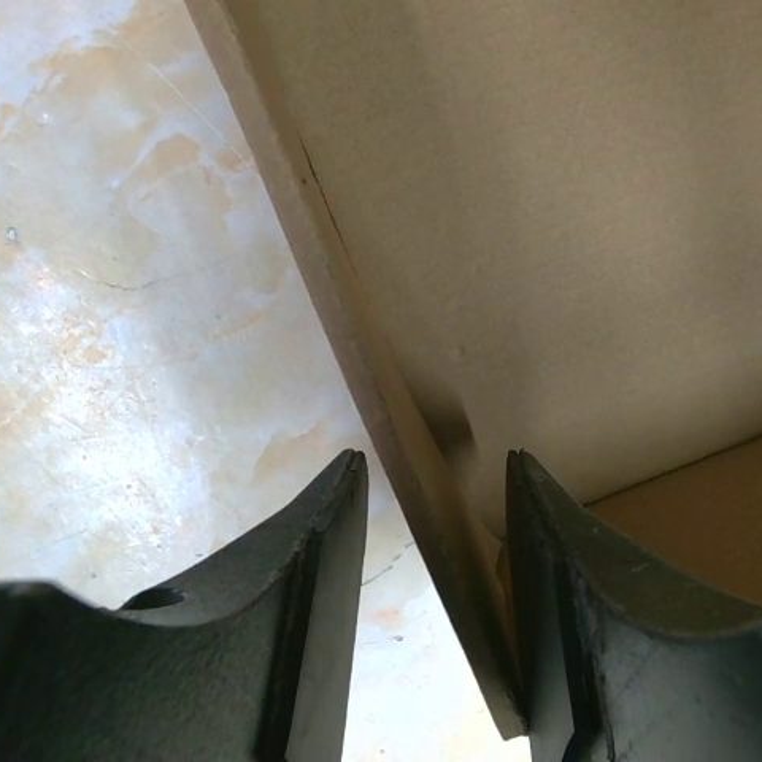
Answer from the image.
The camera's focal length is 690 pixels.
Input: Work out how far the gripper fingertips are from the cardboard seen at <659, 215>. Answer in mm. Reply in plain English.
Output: 74 mm away.
